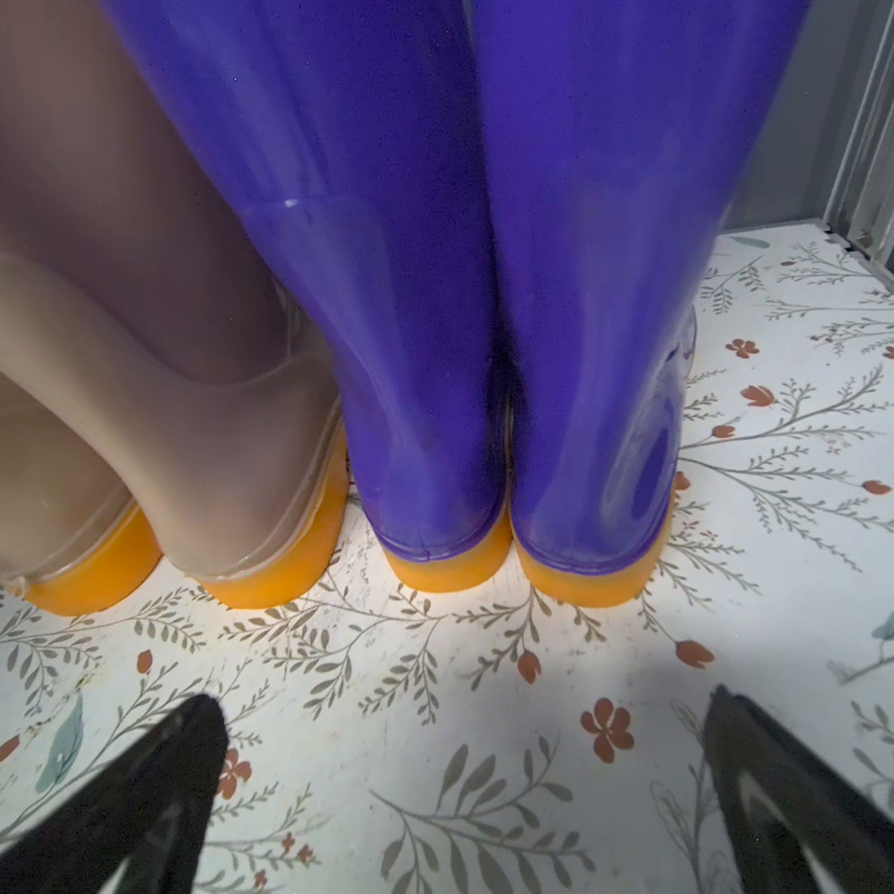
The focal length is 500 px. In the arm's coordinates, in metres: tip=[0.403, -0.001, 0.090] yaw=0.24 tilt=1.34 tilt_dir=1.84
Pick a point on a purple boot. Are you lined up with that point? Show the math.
Purple boot: pixel (626, 94)
Spot straight below the gripper: (506, 846)
Gap right in the image ≈ 0.033 m
Gap up in the image ≈ 0.051 m
Image right, in the arm's axes = (cos(yaw), sin(yaw)) = (cos(0.24), sin(0.24)) = (0.971, 0.238)
Image up, in the arm's axes = (-sin(yaw), cos(yaw)) = (-0.238, 0.971)
Move = gap right × image right + gap up × image up = 0.033 × (0.971, 0.238) + 0.051 × (-0.238, 0.971) = (0.020, 0.057) m
Target = tip + move = (0.403, -0.001) + (0.020, 0.057) = (0.423, 0.056) m
Length of the move = √(0.020² + 0.057²) = 0.060 m
Lined up (within 0.02 m)? 0.060 ≥ 0.02, so no
